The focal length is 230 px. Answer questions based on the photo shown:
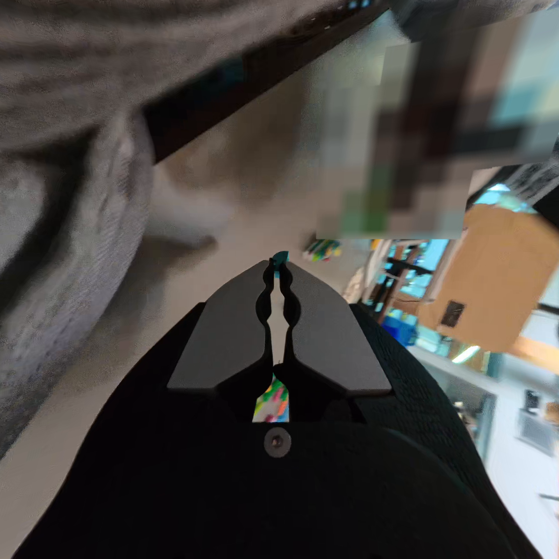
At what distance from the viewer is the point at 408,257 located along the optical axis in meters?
2.30

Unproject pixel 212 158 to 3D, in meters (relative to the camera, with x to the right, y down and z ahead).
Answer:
(-0.034, -0.061, 0.118)

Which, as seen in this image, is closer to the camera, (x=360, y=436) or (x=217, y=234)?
(x=360, y=436)

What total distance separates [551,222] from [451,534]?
0.24 m

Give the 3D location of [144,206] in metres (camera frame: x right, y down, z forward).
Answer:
(-0.052, -0.028, 0.090)

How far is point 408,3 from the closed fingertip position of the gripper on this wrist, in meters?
0.22

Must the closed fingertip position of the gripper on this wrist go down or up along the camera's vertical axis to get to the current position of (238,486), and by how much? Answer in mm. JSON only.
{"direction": "down", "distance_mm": 47}

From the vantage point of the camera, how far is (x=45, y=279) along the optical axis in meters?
0.07

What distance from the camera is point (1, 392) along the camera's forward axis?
0.236ft

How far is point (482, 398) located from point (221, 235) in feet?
15.47

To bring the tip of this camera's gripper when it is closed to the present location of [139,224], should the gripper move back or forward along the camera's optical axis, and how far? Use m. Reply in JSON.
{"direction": "back", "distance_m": 0.055}

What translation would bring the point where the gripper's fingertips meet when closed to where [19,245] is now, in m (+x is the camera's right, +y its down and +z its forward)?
(-0.074, -0.002, -0.077)

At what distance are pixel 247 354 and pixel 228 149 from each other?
0.11 m

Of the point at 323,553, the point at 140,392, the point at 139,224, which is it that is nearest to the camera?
the point at 323,553

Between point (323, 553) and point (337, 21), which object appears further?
point (337, 21)

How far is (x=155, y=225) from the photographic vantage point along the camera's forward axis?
0.11m

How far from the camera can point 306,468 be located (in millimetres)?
46

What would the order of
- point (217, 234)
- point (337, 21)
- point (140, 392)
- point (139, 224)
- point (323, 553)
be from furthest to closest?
1. point (337, 21)
2. point (217, 234)
3. point (139, 224)
4. point (140, 392)
5. point (323, 553)

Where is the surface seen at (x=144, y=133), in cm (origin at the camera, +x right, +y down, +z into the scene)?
(-4.8, -5.2, 8.4)

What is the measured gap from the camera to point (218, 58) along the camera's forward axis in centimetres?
11.1

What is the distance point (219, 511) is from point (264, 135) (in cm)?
16.3

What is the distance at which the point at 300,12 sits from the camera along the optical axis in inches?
4.42

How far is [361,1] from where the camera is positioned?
0.603 ft

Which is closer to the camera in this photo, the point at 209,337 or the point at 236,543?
the point at 236,543

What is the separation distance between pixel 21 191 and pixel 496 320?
31.95 inches

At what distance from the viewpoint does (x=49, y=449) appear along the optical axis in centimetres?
10.2

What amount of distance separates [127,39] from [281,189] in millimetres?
121
